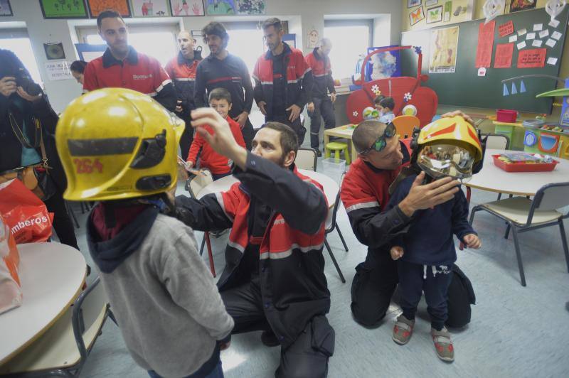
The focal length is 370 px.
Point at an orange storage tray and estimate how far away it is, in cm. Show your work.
Location: (523, 165)
Edges: (493, 164), (554, 168)
Span in the image = √((554 - 493)² + (168 - 164)²) = 61 px
Physical span ≈ 37.3 cm
Distance from the camera = focal length · physical span / span in the image = 370 · 37.3 / 61 = 226.2 cm
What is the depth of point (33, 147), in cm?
207.7
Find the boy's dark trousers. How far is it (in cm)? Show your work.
Location: (427, 285)
Edges: (411, 263), (442, 327)
Span in the image = √((442 - 411)² + (327 - 263)²) = 71 px
Physical span ≈ 31.9 cm
Distance from the camera = focal length · physical span / span in the image = 370 · 31.9 / 71 = 166.2 cm
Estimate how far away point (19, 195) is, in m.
1.724
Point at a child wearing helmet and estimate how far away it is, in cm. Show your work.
Location: (434, 227)
Edges: (439, 357), (449, 119)
Span in the image = √((449 - 439)² + (357 - 119)²) = 238 px
Physical span ≈ 99.6 cm
Distance from the camera = focal length · physical span / span in the image = 370 · 99.6 / 238 = 154.8 cm
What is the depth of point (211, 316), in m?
1.020
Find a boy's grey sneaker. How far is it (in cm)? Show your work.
Location: (443, 344)
Edges: (434, 328), (449, 362)
Span in the image = √((449 - 434)² + (362 - 328)²) = 37 px
Physical span ≈ 16.7 cm
Distance from the camera = focal length · physical span / span in the image = 370 · 16.7 / 37 = 167.0 cm
